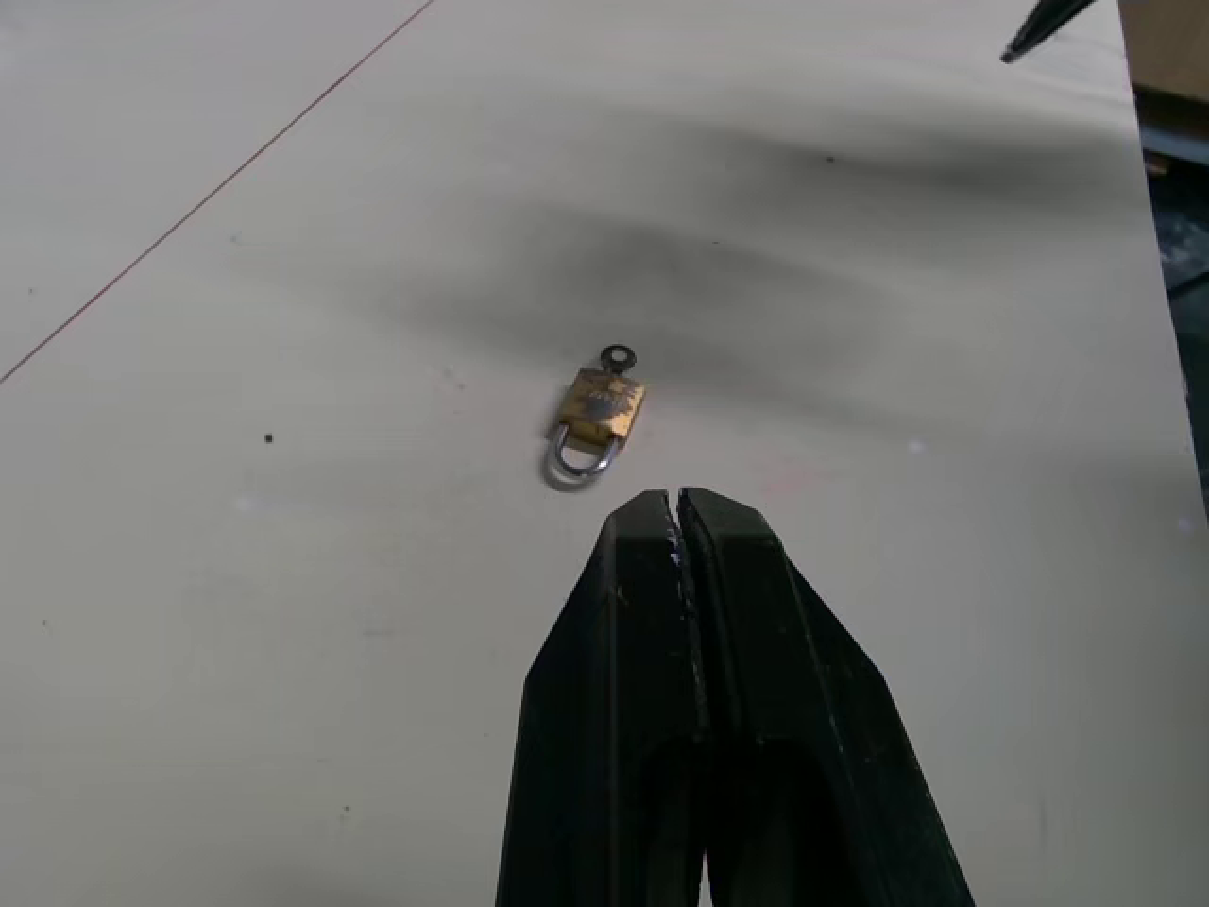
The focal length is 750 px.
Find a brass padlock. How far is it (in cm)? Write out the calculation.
Position in the image: (597, 410)
Edges: (568, 397), (630, 428)
Size in pixels = sqrt((630 - 568)**2 + (428 - 397)**2) = 69 px
Real size ~ 2.2 cm
Distance = focal length * real size / size in pixels = 750 * 2.2 / 69 = 23.9 cm
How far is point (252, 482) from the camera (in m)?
0.210
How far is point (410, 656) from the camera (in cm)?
18.5
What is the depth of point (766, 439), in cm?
23.6
